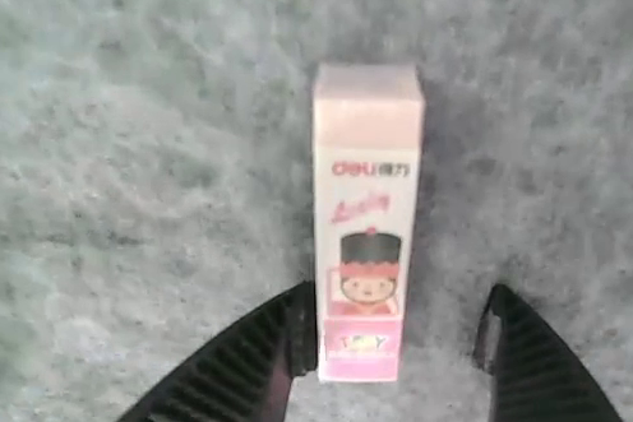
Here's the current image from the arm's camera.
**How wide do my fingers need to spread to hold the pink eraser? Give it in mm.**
15 mm

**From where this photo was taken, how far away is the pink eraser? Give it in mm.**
89 mm

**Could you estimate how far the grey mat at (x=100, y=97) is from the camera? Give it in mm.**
99 mm

